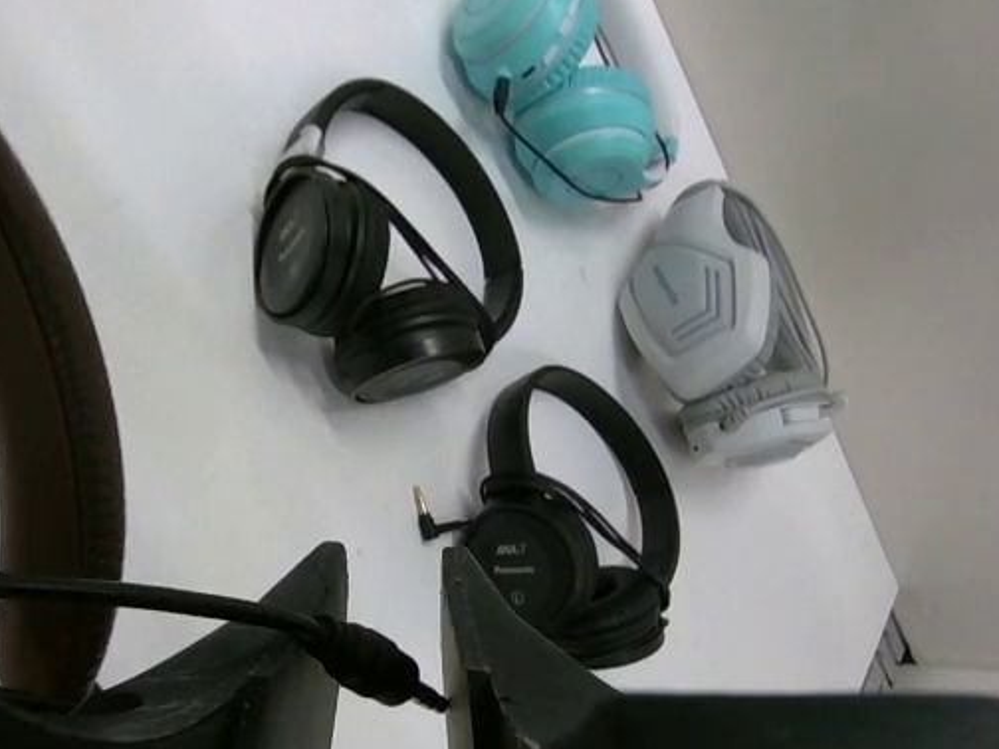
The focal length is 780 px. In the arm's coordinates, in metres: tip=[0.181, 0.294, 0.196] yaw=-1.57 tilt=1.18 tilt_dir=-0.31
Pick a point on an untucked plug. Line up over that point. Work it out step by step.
Untucked plug: at (375, 672)
Where the gripper would land: (113, 591)
Gap right in the picture ≈ -0.017 m, after correcting for the viewing angle (in raw pixels, the point is right of the landing spot)
Gap up in the picture ≈ -0.019 m
Picture right, in the arm's axes = (cos(yaw), sin(yaw)) = (cos(-1.57), sin(-1.57)) = (0.001, -1.000)
Picture up, in the arm's axes = (-sin(yaw), cos(yaw)) = (1.000, 0.001)
Move = gap right · picture right + gap up · picture up = -0.017 · (0.001, -1.000) + (-0.019) · (1.000, 0.001) = (-0.019, 0.017) m
New position = tip + move = (0.181, 0.294) + (-0.019, 0.017) = (0.162, 0.311) m
Distance to move = √((-0.019)² + 0.017²) = 0.025 m
Already lined up (within 0.02 m)? 0.025 ≥ 0.02, so no
